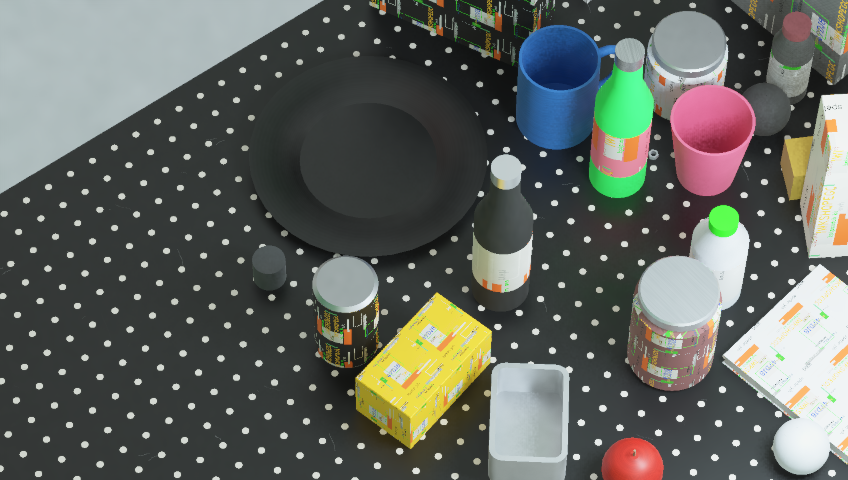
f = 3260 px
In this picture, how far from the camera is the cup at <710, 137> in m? 3.46 meters.
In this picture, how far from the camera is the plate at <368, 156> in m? 3.47 meters.
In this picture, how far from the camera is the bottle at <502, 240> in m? 3.25 meters.
